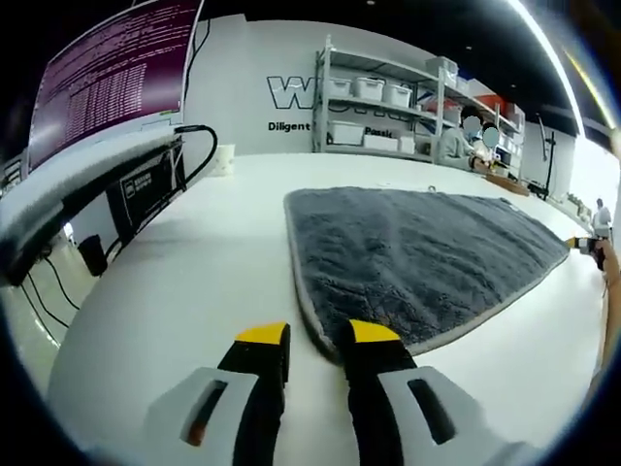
Input: In this picture, how far from the camera is the white table at (193, 282)?
Output: About 15.5 centimeters
Input: how far away is the grey fluffy towel at (417, 258) from the camera in this shot
Output: About 18.8 centimeters
Input: Give me the depth of point (429, 288).
Output: About 14.9 centimeters
